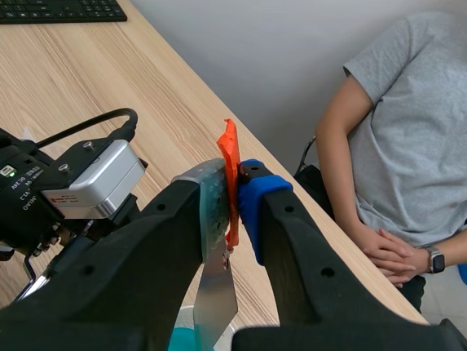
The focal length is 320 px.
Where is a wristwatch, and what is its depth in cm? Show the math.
Pixel: (437, 262)
Endpoints: (432, 245), (439, 271)
Apparent span = sqrt((439 - 432)**2 + (271 - 245)**2) = 27 px
Real span ~ 5.9 cm
Distance from the camera = focal length * real span / apparent span = 320 * 5.9 / 27 = 69.9 cm
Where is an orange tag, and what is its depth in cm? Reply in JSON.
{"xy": [232, 166], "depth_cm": 12.1}
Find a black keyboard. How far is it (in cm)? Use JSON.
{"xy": [26, 2], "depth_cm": 59.2}
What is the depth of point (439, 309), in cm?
151.9
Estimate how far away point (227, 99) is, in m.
1.021
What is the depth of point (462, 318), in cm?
153.9
